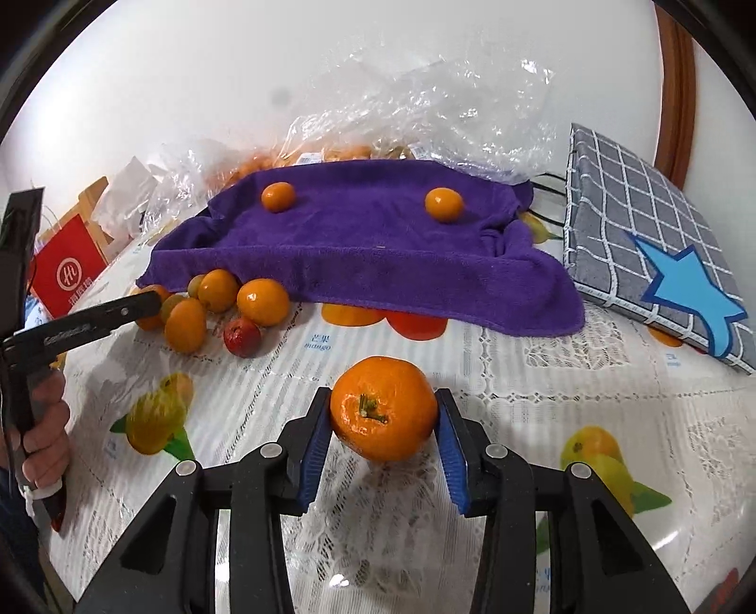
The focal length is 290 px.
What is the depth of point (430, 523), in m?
0.097
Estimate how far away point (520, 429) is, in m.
0.122
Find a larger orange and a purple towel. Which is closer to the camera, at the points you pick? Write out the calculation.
Larger orange: at (384, 408), depth: about 9.8 cm
Purple towel: at (358, 237), depth: about 24.3 cm
Comparison: 9.8 < 24.3
Closer to the camera: larger orange
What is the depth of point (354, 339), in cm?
17.2
